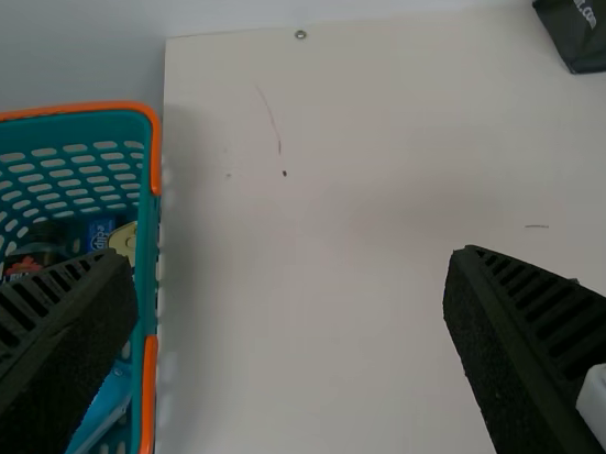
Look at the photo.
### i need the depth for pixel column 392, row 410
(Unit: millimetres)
Approx. 344 millimeters

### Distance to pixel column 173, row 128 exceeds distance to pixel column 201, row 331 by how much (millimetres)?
Approx. 99 millimeters

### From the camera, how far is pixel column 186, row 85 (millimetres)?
Approx. 504 millimeters

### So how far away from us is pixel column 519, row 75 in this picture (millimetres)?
Approx. 492 millimeters

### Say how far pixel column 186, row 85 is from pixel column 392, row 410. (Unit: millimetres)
Approx. 409 millimeters

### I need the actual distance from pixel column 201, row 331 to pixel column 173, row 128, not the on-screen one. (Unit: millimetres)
Approx. 231 millimeters

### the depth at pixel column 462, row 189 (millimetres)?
Approx. 430 millimeters

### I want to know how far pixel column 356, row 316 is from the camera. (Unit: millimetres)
Approx. 379 millimeters

